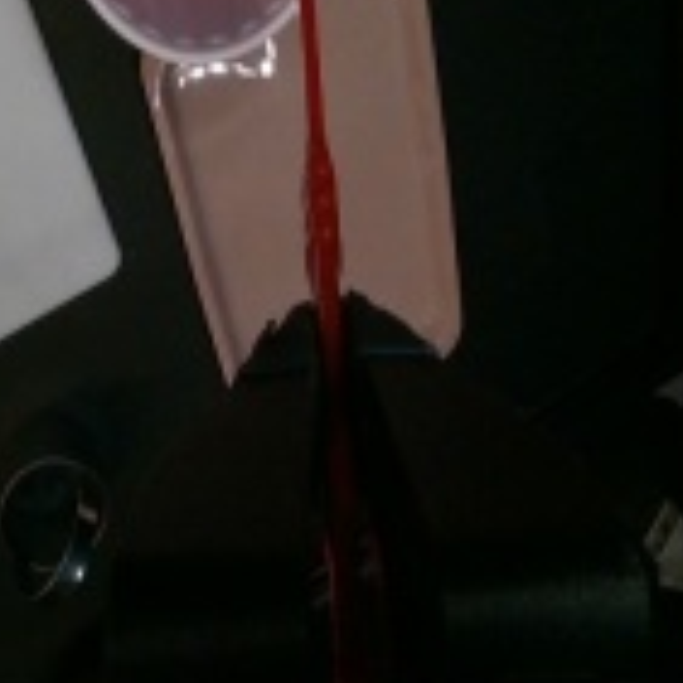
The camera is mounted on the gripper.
- depth at the spot at pixel 617,108: 20 inches
- depth at the spot at pixel 540,167: 19 inches
- the spot at pixel 535,278 vs the spot at pixel 99,55 farther: the spot at pixel 535,278
- estimated depth of the spot at pixel 84,41: 14 inches
- the spot at pixel 196,205 ↔ the spot at pixel 578,26 distance: 10 inches
- depth reading for the spot at pixel 578,26: 18 inches
